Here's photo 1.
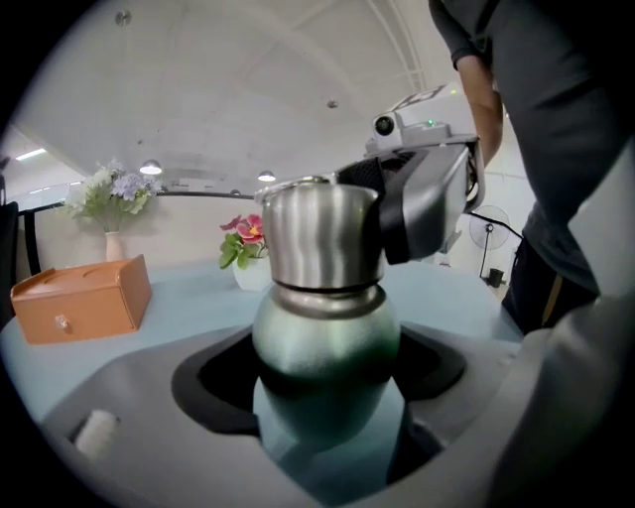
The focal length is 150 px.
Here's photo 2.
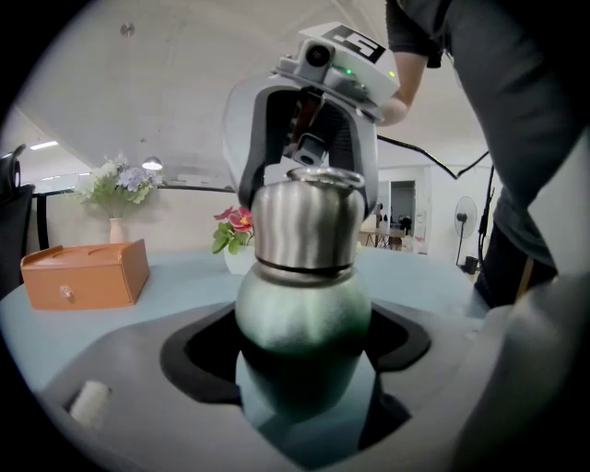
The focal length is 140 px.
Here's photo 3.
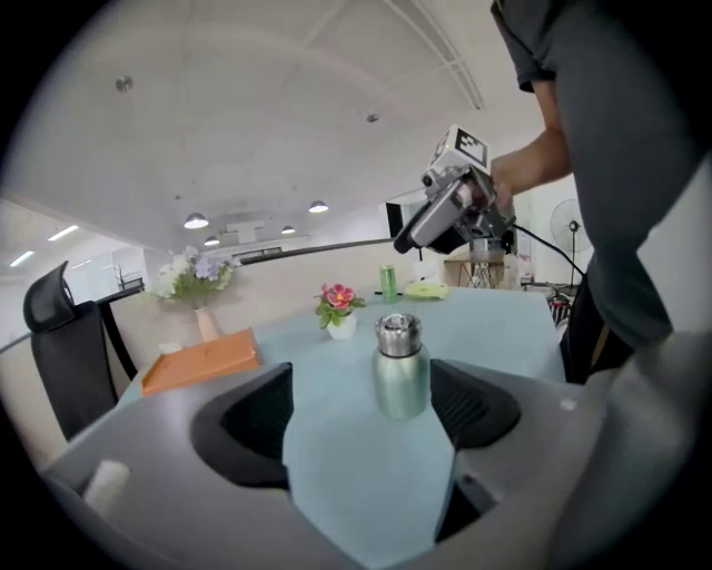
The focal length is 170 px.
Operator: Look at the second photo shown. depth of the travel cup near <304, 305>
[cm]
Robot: 6.3 cm
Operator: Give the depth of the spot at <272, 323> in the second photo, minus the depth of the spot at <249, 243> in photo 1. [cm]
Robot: -17.3 cm
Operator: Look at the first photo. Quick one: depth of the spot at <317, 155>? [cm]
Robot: 377.0 cm
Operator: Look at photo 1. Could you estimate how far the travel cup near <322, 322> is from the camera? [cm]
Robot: 6.4 cm
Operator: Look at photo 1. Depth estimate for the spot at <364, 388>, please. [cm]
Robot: 6.6 cm
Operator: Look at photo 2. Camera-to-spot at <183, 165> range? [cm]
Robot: 370.3 cm
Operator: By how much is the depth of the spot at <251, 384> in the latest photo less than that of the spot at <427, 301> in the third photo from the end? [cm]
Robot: 19.7 cm
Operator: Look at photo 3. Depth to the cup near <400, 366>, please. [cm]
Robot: 16.7 cm
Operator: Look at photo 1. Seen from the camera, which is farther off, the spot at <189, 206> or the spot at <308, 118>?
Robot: the spot at <308, 118>
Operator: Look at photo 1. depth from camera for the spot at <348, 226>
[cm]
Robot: 6.3 cm
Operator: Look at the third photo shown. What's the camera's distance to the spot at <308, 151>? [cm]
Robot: 283.9 cm
